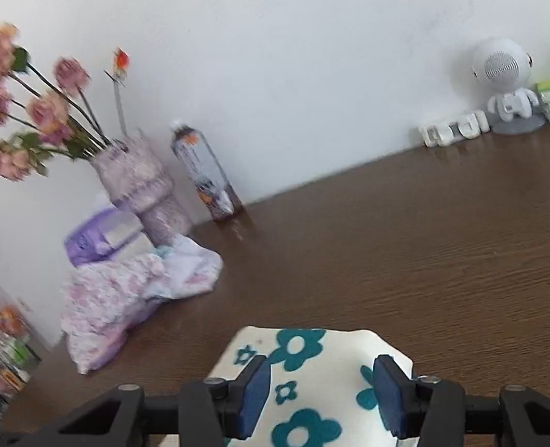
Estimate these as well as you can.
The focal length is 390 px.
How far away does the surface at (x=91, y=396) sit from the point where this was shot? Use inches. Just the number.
15.9
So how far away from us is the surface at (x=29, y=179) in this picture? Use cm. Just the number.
107.9
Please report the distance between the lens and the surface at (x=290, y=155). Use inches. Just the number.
27.3
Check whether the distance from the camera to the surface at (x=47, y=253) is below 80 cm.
no
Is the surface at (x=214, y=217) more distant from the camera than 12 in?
yes
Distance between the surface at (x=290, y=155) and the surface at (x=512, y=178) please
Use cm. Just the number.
41.0
